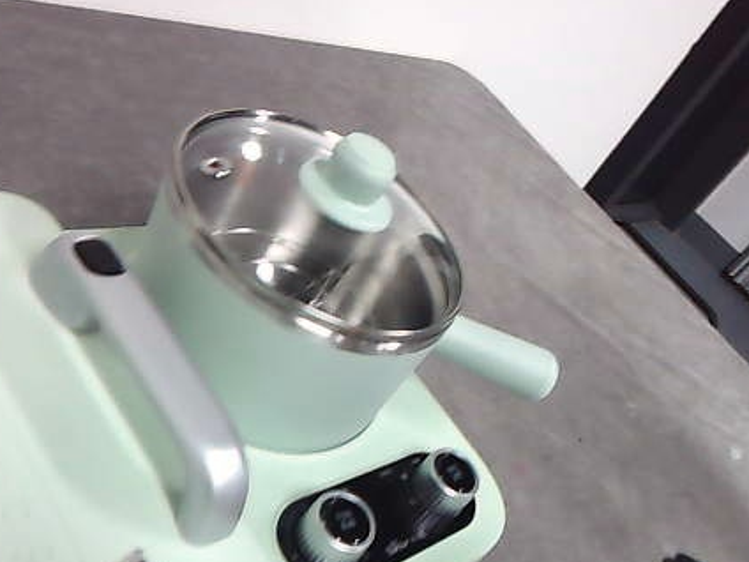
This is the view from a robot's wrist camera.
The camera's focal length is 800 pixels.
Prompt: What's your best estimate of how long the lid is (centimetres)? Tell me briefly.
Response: 15.5 cm or so.

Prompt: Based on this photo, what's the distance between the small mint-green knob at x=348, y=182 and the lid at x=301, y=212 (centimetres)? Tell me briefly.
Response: Roughly 3.0 cm in a straight line.

